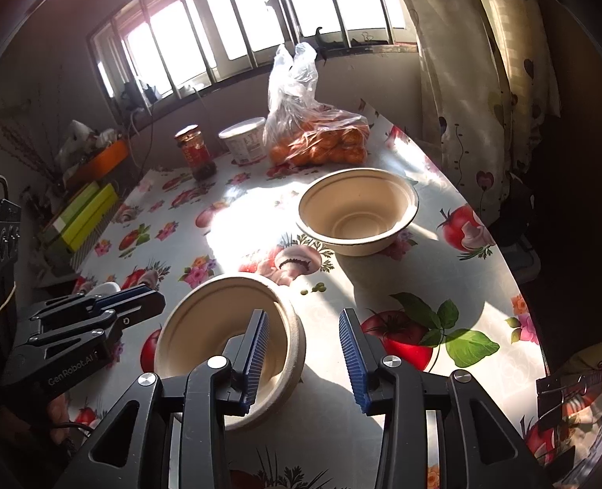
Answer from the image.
lens-to-surface at (346, 385) distance - 162 mm
lens-to-surface at (403, 226) distance - 196 mm
lens-to-surface at (374, 152) distance - 426 mm
